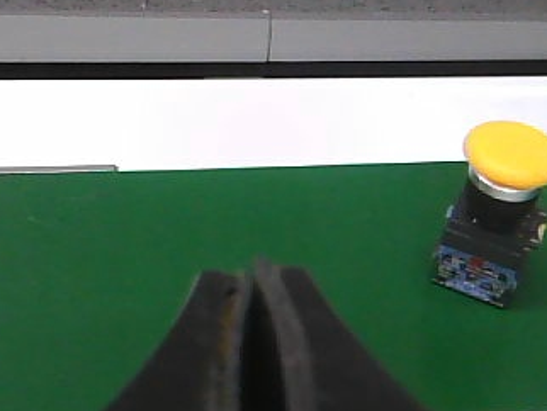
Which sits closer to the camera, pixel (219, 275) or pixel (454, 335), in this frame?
Pixel (219, 275).
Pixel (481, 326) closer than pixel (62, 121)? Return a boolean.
True
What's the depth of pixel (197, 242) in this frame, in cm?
38.7cm.
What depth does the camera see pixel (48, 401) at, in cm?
32.0cm.
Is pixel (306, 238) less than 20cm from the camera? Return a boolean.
False
